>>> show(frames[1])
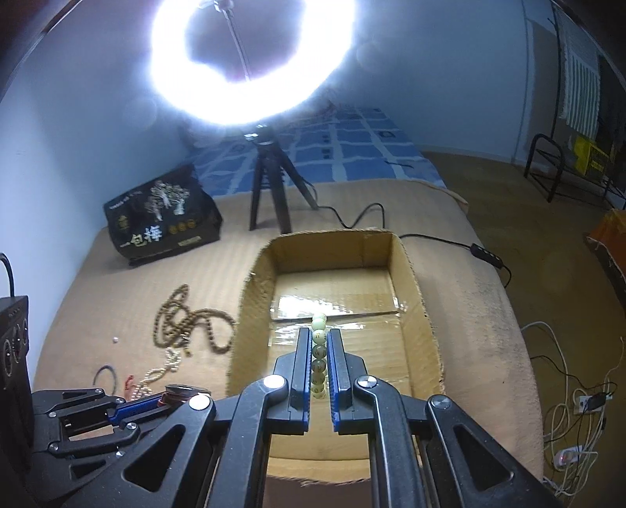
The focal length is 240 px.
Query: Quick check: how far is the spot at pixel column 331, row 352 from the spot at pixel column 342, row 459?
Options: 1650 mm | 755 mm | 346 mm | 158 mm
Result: 158 mm
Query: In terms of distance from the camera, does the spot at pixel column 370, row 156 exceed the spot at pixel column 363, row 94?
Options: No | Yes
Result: No
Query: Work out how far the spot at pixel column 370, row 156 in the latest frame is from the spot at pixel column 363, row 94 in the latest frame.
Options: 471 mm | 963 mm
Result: 963 mm
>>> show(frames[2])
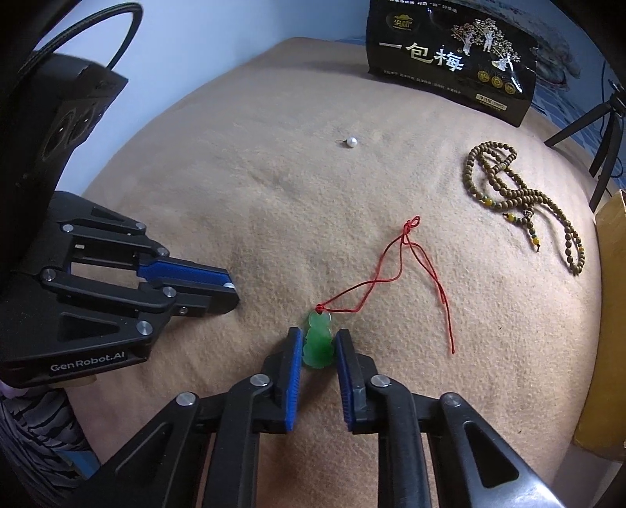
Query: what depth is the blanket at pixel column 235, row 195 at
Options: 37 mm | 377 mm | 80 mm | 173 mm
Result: 173 mm
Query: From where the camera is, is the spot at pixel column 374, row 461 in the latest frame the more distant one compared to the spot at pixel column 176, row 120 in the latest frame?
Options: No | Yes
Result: No
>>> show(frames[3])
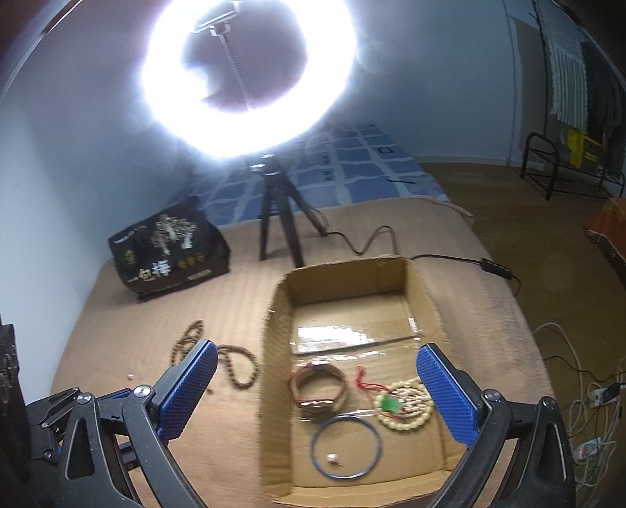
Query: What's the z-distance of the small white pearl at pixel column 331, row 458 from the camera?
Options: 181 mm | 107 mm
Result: 181 mm
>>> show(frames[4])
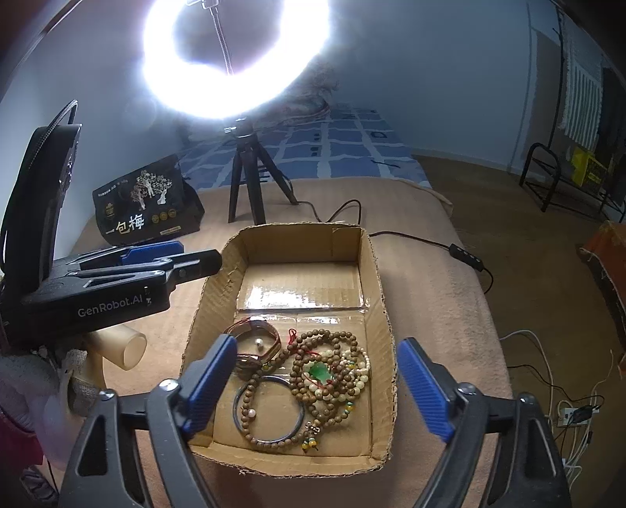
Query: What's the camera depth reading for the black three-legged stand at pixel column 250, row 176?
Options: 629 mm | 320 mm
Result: 320 mm
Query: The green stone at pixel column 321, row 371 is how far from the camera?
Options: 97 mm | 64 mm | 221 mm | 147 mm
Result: 221 mm
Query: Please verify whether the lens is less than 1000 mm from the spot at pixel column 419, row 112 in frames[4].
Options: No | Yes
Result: No
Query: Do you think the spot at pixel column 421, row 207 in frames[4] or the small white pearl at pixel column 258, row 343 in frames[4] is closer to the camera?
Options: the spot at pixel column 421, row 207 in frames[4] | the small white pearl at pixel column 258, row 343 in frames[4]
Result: the small white pearl at pixel column 258, row 343 in frames[4]
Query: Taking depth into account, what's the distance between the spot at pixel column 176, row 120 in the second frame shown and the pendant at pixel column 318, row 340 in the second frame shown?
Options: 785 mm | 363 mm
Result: 363 mm
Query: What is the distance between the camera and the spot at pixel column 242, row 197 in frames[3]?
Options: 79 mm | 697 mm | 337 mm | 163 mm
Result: 697 mm
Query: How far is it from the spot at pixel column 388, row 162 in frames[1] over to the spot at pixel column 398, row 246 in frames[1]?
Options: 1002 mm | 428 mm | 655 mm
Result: 428 mm
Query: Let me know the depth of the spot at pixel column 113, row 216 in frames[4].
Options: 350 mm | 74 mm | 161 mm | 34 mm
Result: 350 mm
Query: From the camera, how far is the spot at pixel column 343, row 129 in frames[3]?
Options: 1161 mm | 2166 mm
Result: 1161 mm
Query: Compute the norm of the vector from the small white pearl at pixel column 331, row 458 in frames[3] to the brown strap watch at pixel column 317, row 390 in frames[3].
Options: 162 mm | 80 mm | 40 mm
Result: 80 mm
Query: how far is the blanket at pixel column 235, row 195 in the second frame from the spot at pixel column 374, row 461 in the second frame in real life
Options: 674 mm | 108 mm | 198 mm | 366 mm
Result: 198 mm
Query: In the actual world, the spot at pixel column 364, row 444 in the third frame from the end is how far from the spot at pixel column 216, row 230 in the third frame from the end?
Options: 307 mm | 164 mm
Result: 164 mm
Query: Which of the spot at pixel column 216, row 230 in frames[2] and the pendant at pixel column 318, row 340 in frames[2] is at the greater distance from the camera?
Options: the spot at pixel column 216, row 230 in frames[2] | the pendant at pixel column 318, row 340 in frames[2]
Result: the spot at pixel column 216, row 230 in frames[2]
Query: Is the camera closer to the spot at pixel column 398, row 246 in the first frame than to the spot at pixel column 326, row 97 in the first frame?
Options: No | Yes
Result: Yes
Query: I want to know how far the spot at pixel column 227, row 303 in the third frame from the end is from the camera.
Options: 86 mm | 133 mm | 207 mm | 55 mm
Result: 133 mm
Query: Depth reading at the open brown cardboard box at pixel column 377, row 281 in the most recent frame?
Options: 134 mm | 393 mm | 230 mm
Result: 230 mm
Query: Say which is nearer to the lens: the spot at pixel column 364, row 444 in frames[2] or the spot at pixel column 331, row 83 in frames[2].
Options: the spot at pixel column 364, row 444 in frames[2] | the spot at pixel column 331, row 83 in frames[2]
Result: the spot at pixel column 364, row 444 in frames[2]
